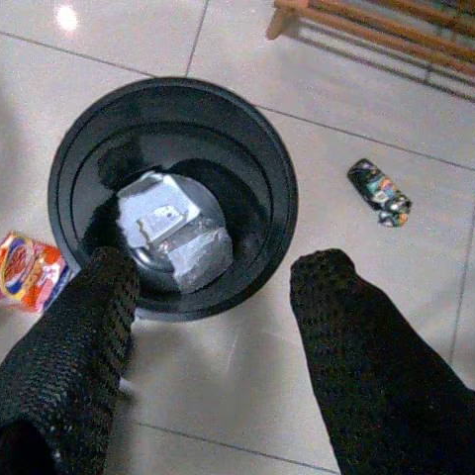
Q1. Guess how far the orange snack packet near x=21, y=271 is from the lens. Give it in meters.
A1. 0.594

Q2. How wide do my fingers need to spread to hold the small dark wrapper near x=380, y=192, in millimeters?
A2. 53

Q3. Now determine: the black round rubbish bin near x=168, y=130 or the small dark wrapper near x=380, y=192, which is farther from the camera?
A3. small dark wrapper

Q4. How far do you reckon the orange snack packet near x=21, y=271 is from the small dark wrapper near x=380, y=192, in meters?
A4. 0.587

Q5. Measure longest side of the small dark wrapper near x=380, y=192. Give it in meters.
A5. 0.127

